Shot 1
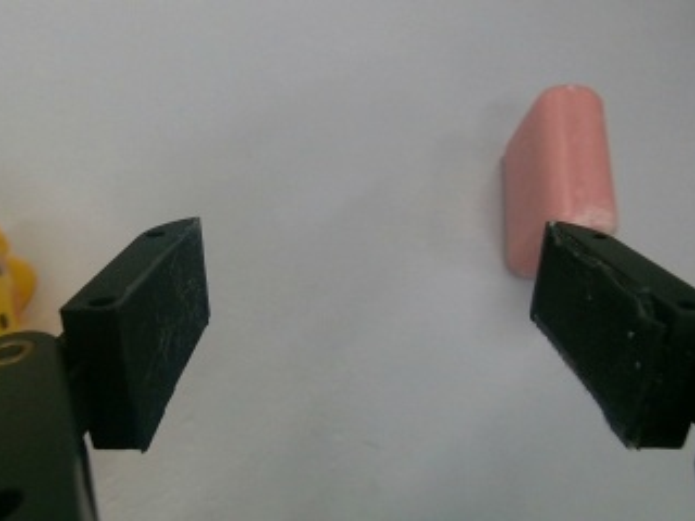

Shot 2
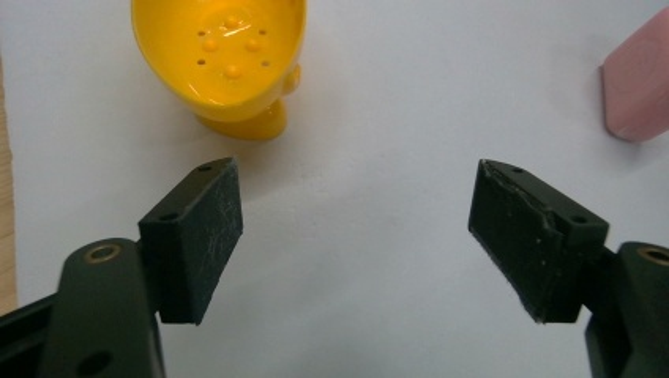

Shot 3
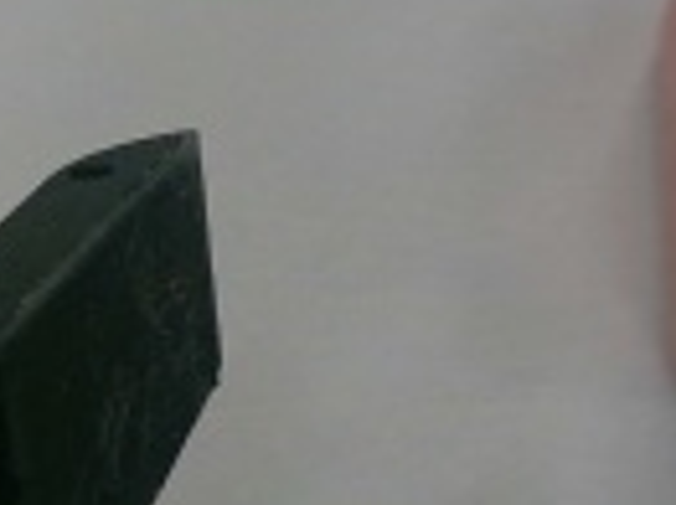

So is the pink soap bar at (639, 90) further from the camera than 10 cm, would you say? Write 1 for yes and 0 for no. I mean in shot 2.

1

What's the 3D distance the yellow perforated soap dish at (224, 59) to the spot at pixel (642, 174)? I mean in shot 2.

It's about 26.5 cm.

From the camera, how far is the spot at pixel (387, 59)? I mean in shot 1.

Maybe 27.9 cm.

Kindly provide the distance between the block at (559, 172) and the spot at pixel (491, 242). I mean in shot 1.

Just about 5.4 cm.

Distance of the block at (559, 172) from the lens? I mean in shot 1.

Around 19.4 cm.

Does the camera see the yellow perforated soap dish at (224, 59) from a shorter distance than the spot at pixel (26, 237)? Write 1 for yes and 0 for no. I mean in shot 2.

0

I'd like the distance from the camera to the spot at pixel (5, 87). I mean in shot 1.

Depth: 25.4 cm.

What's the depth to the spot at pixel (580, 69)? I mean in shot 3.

Maybe 21.9 cm.

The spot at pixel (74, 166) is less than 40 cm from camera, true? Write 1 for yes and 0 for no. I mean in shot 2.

1

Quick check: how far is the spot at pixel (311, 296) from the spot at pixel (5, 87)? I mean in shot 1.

Close to 20.7 cm.

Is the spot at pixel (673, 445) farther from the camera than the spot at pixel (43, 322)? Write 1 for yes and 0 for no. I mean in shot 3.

1

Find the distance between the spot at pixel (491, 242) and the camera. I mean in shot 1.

Depth: 23.9 cm.

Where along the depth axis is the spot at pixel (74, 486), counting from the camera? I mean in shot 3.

The depth is 8.5 cm.

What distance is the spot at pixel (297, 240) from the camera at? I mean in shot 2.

Estimated at 16.4 cm.

